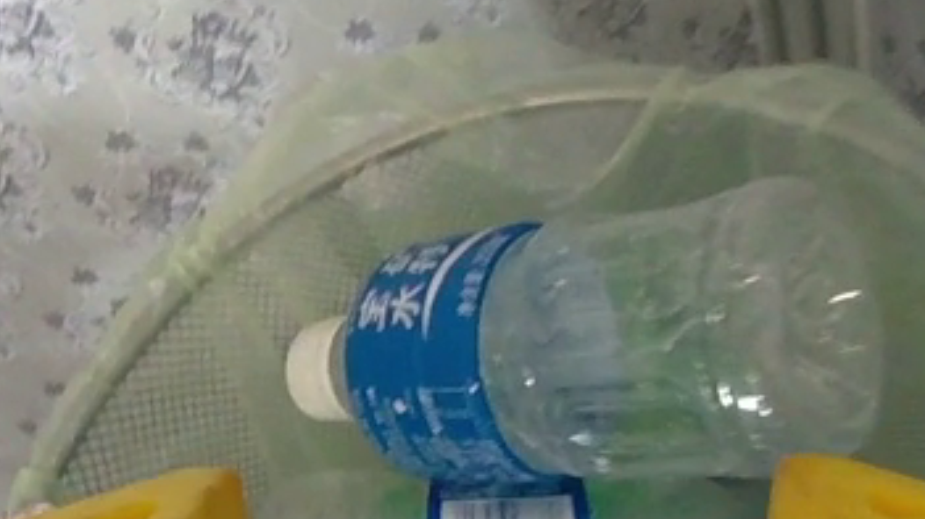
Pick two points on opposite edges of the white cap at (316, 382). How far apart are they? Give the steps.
Actual size ≈ 2.8 cm
Edge pixels: (311, 326), (321, 420)
Size in pixels = √((321 − 311)² + (420 − 326)²) = 95 px
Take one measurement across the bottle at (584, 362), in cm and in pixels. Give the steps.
Actual size ≈ 5.9 cm
Edge pixels: (559, 219), (605, 476)
Size in pixels = √((605 − 559)² + (476 − 219)²) = 261 px
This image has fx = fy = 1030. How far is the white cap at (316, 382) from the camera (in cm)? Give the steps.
Distance from the camera = focal length × actual size ÷ size in pixels = 1030 × 2.8 ÷ 95 = 30.4 cm
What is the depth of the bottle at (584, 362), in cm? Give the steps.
Distance from the camera = focal length × actual size ÷ size in pixels = 1030 × 5.9 ÷ 261 = 23.3 cm
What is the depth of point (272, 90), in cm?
45.8
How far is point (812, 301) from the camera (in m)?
0.220
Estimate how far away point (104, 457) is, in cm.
25.8
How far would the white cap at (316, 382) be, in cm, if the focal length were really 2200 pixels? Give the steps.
Distance from the camera = focal length × actual size ÷ size in pixels = 2200 × 2.8 ÷ 95 = 64.8 cm
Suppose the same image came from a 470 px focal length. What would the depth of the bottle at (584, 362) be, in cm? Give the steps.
Distance from the camera = focal length × actual size ÷ size in pixels = 470 × 5.9 ÷ 261 = 10.6 cm
